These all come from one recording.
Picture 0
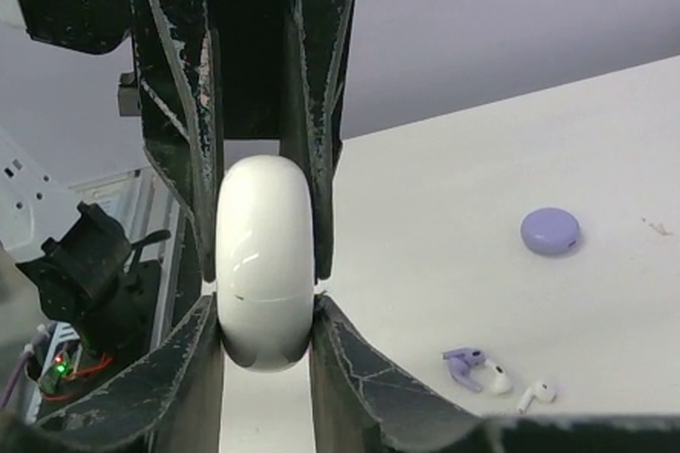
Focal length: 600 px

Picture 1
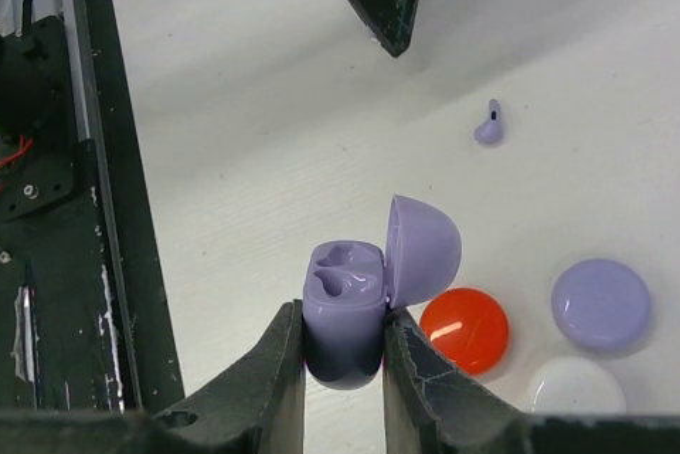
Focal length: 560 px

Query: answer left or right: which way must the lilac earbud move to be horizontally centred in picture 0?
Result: left
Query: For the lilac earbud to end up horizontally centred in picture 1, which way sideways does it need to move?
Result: left
